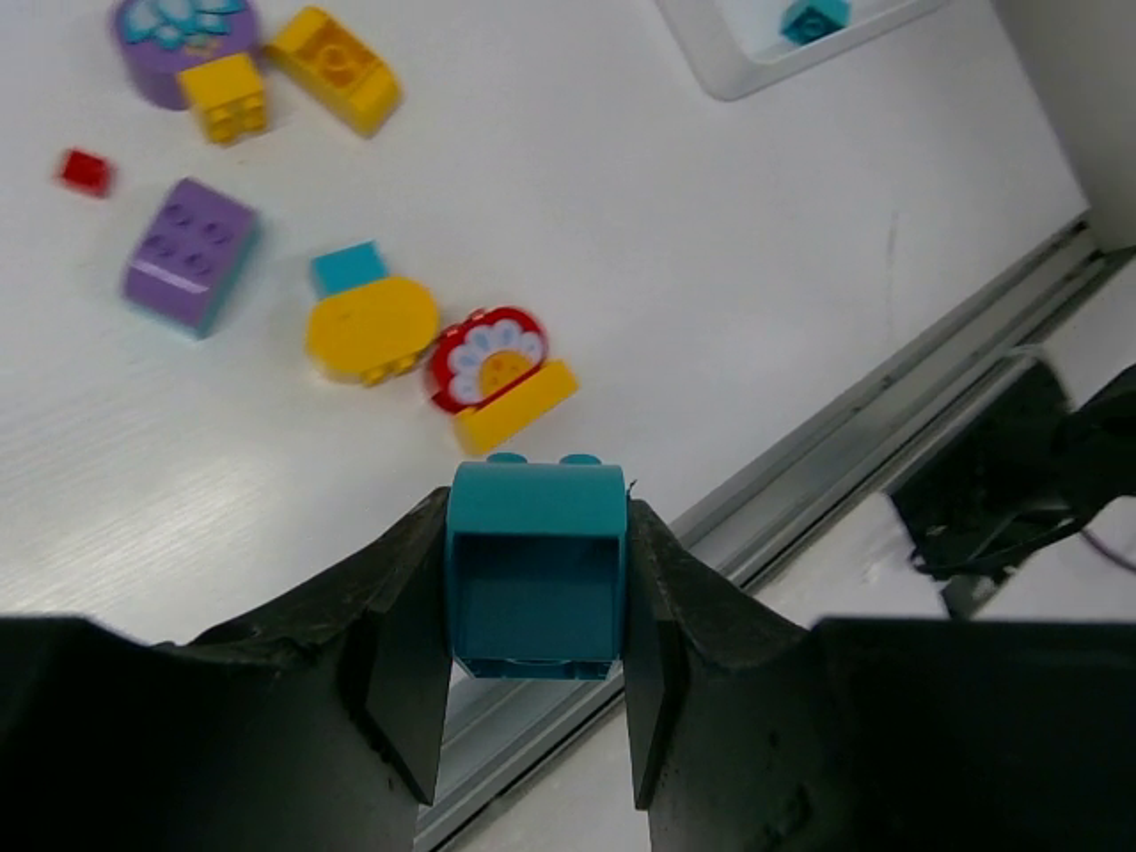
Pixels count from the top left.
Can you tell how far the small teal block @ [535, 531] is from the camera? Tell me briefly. The z-distance from the camera to the small teal block @ [535, 531] is 11.9 cm.
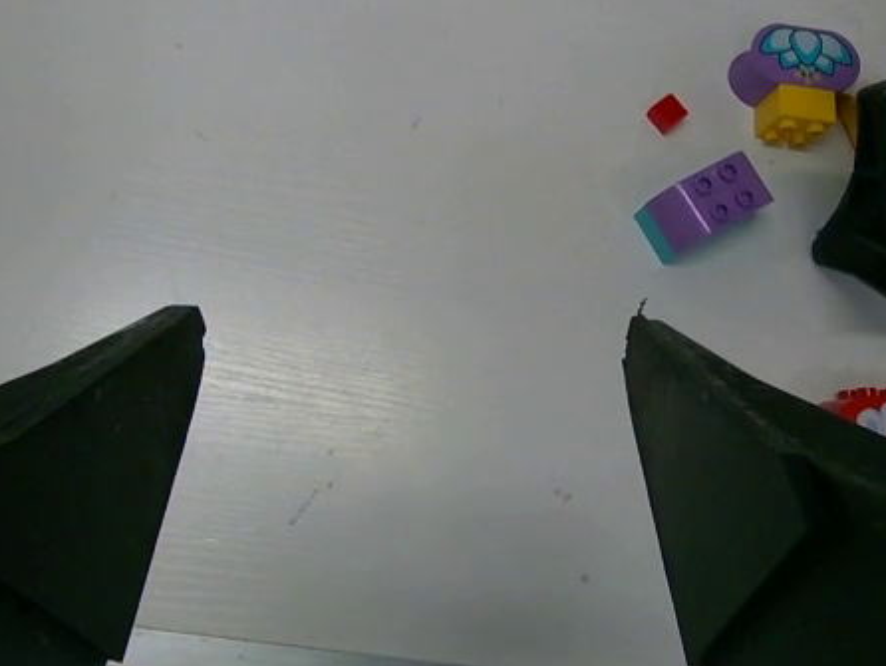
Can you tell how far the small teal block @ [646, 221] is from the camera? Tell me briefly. The z-distance from the camera to the small teal block @ [646, 221] is 42.0 cm.
